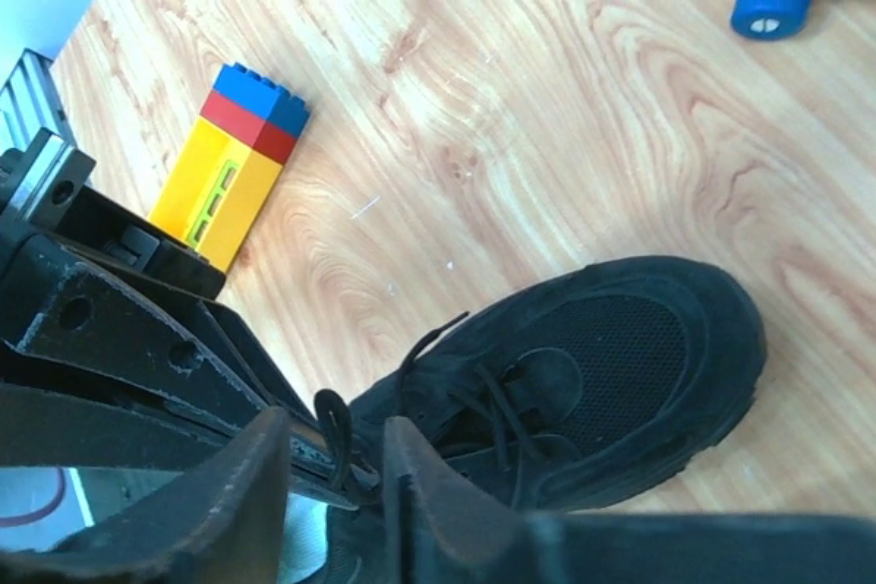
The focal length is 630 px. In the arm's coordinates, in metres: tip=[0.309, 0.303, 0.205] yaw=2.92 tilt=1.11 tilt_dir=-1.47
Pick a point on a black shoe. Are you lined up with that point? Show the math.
Black shoe: at (566, 398)
Where the gripper would land if lowered vertically: (500, 426)
Error right in the picture ≈ 0.022 m
Error up in the picture ≈ 0.010 m
Picture right, in the arm's axes = (cos(yaw), sin(yaw)) = (cos(2.92), sin(2.92)) = (-0.976, 0.220)
Picture up, in the arm's axes = (-sin(yaw), cos(yaw)) = (-0.220, -0.976)
Move = error right × picture right + error up × picture up = 0.022 × (-0.976, 0.220) + 0.010 × (-0.220, -0.976) = (-0.024, -0.005) m
Target = tip + move = (0.309, 0.303) + (-0.024, -0.005) = (0.285, 0.298) m
Distance to move = √((-0.024)² + (-0.005)²) = 0.025 m
Lined up (within 0.02 m)? 0.025 ≥ 0.02, so no
